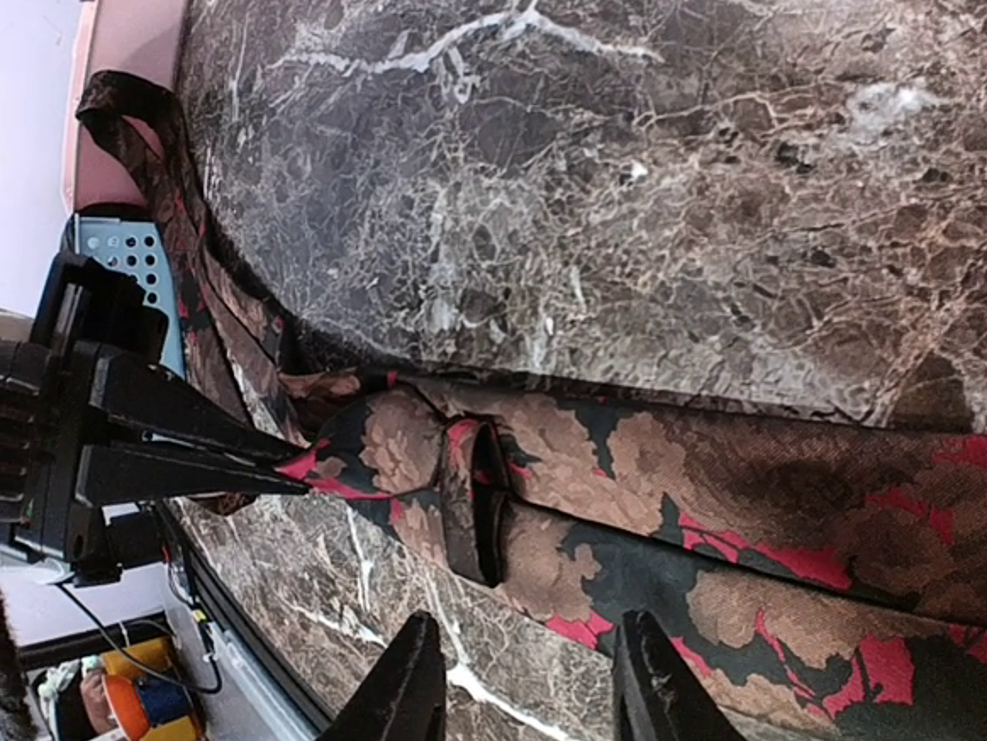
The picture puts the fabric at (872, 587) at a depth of 4 in.
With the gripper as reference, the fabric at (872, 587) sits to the right.
